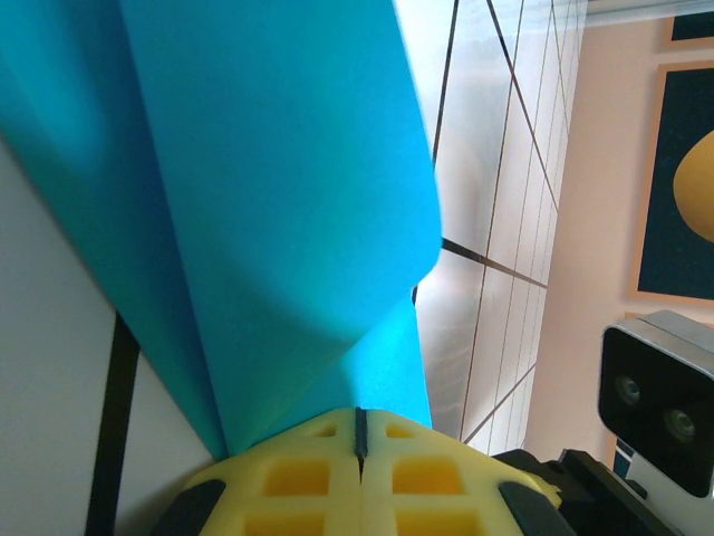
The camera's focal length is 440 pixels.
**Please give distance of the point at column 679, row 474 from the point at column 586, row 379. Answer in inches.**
Best guess: 20.8 in.

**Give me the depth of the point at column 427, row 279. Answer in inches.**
Roughly 6.0 in.

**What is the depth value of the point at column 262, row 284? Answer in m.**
The point at column 262, row 284 sits about 0.067 m away.

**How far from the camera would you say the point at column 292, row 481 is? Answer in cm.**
7.3 cm or so.

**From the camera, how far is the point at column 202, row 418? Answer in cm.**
I'd estimate 6.7 cm.

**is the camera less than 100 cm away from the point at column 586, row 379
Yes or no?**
yes

